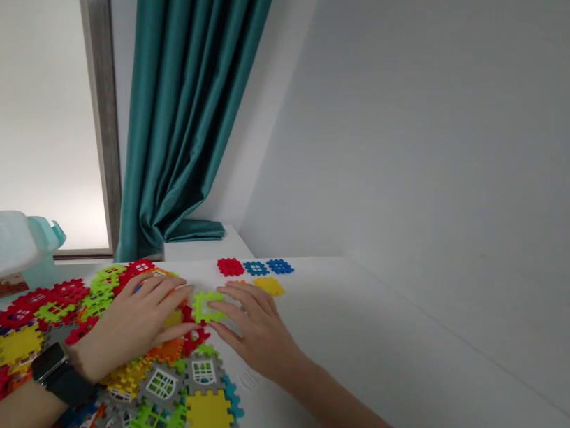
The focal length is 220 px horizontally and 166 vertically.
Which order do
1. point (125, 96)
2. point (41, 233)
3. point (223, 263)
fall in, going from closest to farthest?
1. point (41, 233)
2. point (223, 263)
3. point (125, 96)

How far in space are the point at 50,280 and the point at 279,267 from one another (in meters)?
0.503

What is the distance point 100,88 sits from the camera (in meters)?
0.559

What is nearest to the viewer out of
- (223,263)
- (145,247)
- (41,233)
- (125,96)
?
(41,233)

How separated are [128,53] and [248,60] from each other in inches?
16.09

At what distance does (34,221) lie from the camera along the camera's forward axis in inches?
11.56

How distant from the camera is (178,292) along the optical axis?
271mm

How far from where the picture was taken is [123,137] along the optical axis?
0.704 metres

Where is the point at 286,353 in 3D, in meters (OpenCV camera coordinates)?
(-0.001, 0.226, 0.301)

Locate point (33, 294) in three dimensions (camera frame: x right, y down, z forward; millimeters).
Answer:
(-429, 202, 265)

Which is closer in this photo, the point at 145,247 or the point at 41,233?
the point at 41,233

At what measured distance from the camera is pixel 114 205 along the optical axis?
2.847 feet

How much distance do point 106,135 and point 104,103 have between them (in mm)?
153

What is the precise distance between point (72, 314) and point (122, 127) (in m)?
0.845

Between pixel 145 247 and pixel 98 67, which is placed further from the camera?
pixel 145 247

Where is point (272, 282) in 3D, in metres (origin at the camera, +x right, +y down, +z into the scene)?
(-0.029, 0.201, 0.523)

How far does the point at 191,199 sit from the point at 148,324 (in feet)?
2.644

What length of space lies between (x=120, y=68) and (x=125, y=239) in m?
0.903

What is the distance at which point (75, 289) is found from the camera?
307 millimetres

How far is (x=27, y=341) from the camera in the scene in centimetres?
20.5

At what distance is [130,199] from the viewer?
747 mm

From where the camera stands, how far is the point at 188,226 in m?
1.126

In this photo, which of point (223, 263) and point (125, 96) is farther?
point (125, 96)
